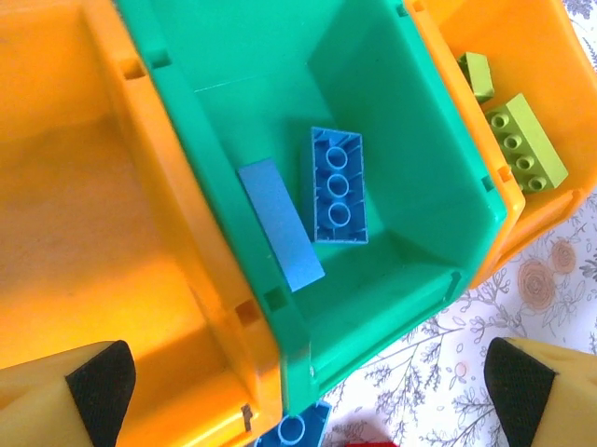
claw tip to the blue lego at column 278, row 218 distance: 8.7 centimeters
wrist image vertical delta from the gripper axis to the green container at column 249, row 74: up by 5.8 centimeters
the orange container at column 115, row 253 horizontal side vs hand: left
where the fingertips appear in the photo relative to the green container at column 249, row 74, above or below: below
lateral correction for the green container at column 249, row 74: left
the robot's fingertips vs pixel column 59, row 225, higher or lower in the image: lower
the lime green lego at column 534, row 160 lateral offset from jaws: right by 14.7 centimeters
